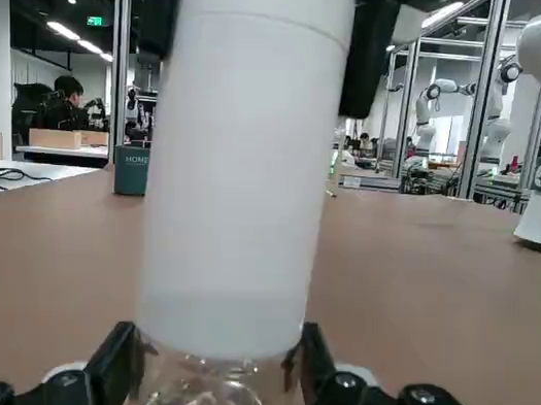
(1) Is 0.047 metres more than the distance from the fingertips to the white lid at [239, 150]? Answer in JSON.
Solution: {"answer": false}
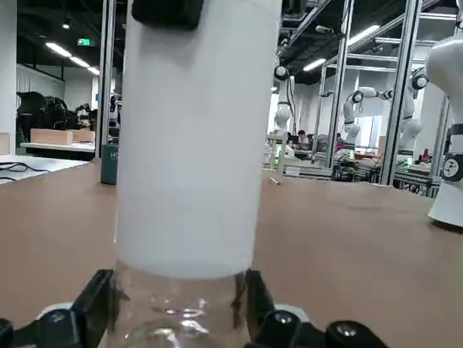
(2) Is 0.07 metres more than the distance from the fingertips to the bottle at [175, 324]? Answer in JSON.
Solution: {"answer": true}
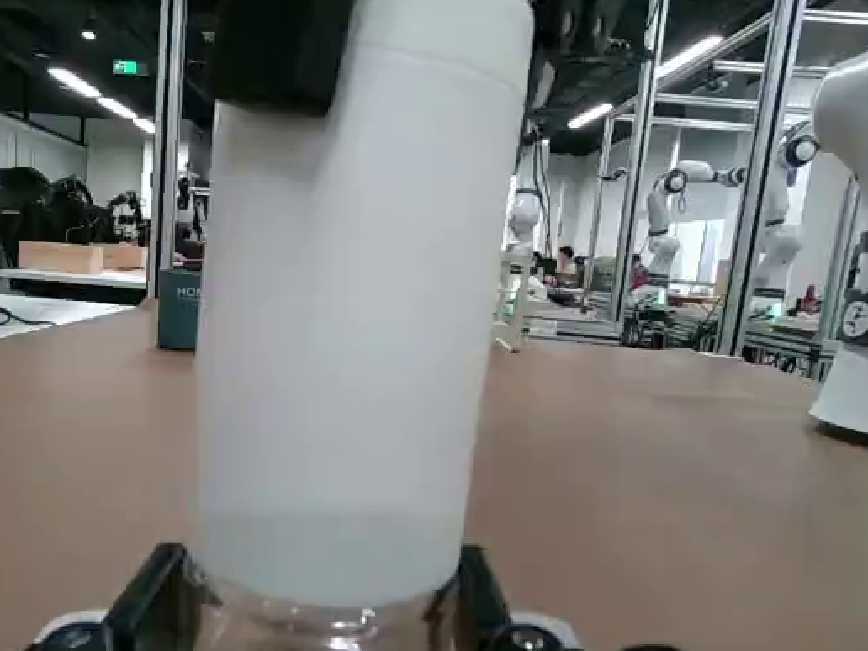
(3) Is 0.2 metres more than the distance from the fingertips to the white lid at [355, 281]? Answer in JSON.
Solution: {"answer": true}
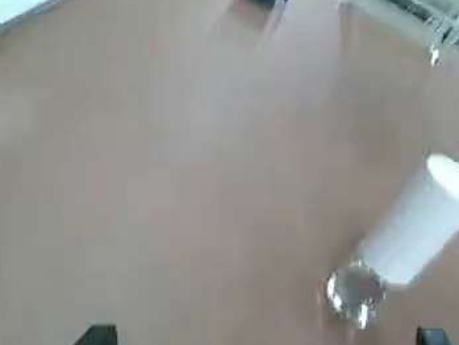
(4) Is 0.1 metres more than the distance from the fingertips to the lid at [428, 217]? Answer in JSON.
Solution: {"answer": false}
